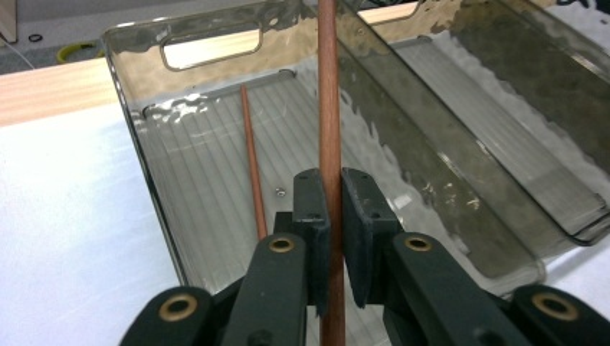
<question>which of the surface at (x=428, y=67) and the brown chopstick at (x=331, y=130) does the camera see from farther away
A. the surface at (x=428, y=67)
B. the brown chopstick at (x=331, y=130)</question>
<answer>A</answer>
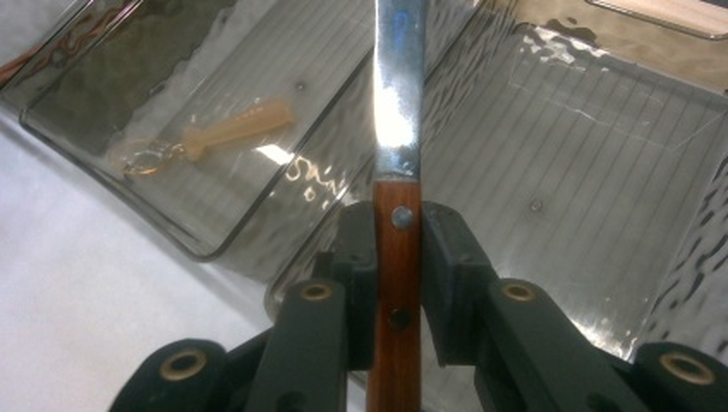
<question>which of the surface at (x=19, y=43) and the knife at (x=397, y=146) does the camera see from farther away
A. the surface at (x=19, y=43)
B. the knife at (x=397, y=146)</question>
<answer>A</answer>
